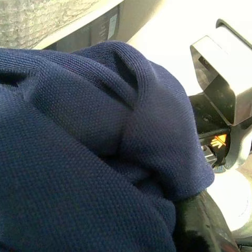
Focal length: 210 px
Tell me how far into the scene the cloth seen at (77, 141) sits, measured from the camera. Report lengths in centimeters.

Estimated at 6.0 centimeters.

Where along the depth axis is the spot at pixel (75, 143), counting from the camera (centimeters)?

The camera is 5.9 centimeters from the spot at pixel (75, 143).

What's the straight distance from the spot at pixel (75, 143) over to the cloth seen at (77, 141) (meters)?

Around 0.001 meters.

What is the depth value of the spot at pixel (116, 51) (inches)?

Maybe 2.8 inches.

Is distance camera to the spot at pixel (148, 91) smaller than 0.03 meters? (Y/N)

N.

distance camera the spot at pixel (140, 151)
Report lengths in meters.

0.061 meters from the camera.

